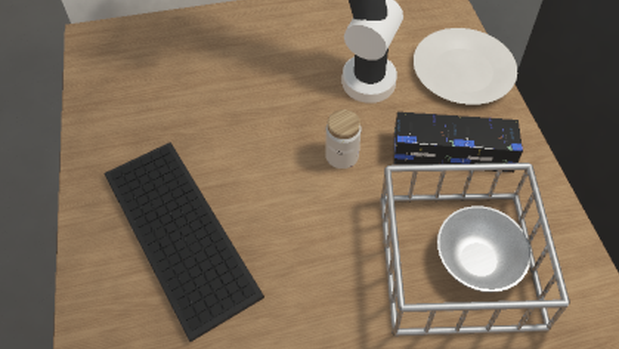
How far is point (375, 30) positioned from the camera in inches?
44.05

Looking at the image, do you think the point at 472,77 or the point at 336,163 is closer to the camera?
the point at 336,163

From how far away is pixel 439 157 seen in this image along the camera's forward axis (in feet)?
3.833

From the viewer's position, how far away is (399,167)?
1.066 m

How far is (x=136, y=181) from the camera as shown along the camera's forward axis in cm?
117.0

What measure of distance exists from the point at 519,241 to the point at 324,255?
12.89 inches

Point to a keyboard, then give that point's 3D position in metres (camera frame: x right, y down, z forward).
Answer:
(183, 241), at (-0.208, 0.110, 1.103)

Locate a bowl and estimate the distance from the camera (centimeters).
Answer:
[483, 249], 110.0 centimeters

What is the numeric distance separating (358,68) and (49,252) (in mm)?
1362

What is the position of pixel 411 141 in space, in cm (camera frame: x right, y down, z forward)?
(18.4, -6.0, 114.4)

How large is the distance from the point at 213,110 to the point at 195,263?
33.6 cm

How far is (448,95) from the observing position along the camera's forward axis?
1271 mm

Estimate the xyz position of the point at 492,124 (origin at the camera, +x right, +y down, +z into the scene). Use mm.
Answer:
(338, -90, 1161)

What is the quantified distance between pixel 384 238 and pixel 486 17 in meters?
1.906

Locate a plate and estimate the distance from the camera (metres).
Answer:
[464,65], 1.330 metres

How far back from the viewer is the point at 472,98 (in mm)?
1269

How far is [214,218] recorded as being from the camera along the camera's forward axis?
3.707ft

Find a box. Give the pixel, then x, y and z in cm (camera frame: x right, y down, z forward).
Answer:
(455,139), at (26.5, -6.2, 114.4)

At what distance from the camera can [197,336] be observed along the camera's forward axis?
102.5 centimetres
